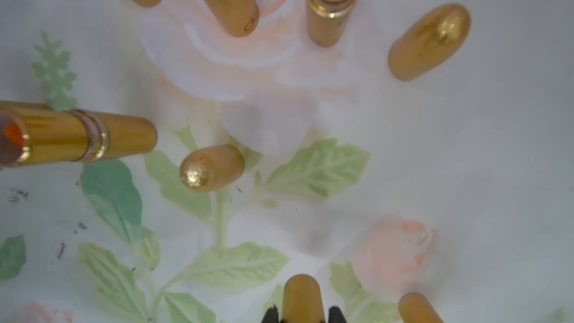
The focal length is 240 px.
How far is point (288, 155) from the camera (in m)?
0.13
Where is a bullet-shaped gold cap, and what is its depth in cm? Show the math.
Pixel: (434, 37)
Opposite edges: (391, 71), (468, 12)
Span in pixels = √((468 - 391)² + (71 - 12)²) = 97 px
True span ≈ 3.7 cm
Depth = focal length · true span / span in pixels = 240 · 3.7 / 97 = 9.2 cm
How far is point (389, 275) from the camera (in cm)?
13.9
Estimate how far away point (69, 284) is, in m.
0.15
